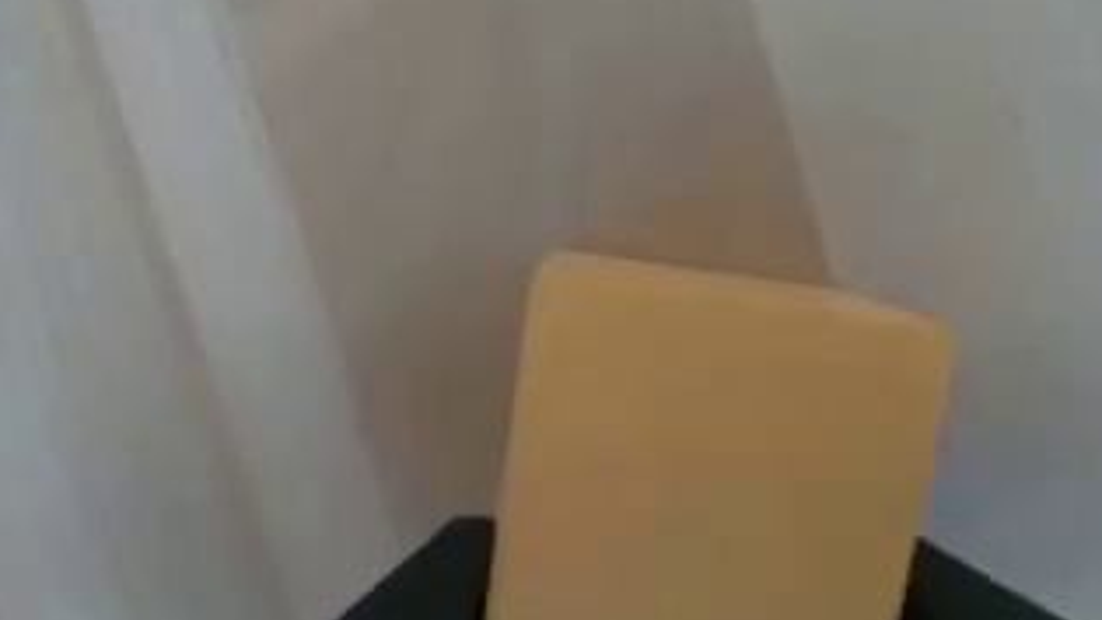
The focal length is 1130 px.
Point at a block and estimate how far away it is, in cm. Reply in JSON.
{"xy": [732, 397], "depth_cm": 7.7}
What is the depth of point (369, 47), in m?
0.086
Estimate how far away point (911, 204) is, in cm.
8.3
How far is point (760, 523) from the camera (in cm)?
7.8
